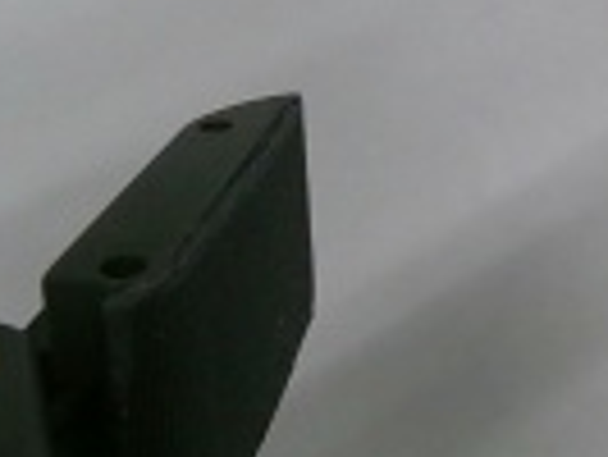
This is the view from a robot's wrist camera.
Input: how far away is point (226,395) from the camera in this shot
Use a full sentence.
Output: Relative to the camera, point (226,395) sits at a depth of 8.9 centimetres.
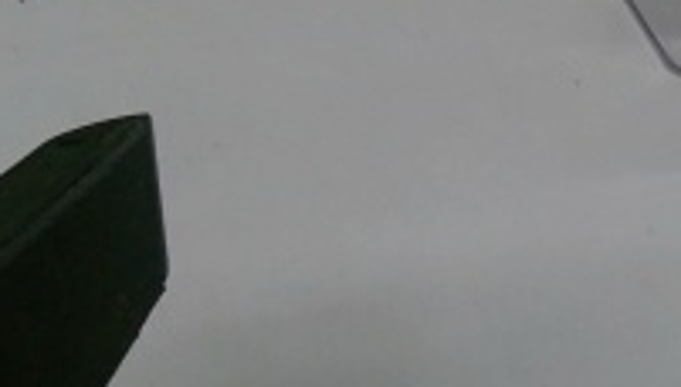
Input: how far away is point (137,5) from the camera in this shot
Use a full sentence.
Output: Relative to the camera, point (137,5) sits at a depth of 26.8 centimetres.
